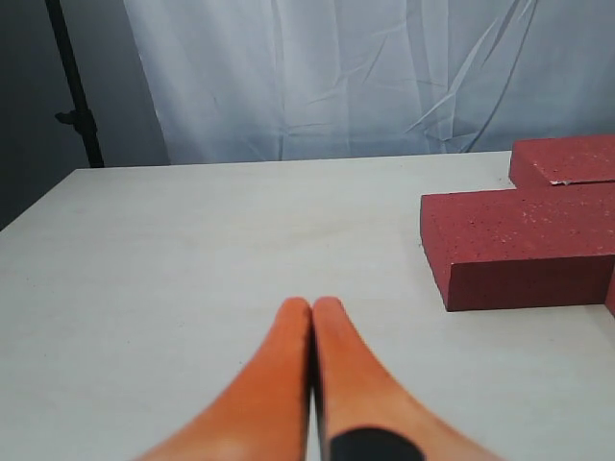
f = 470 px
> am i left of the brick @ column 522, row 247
Yes
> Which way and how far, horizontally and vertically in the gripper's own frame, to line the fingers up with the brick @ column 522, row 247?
Right by 171 mm, down by 90 mm
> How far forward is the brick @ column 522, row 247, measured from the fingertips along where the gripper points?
Around 244 mm
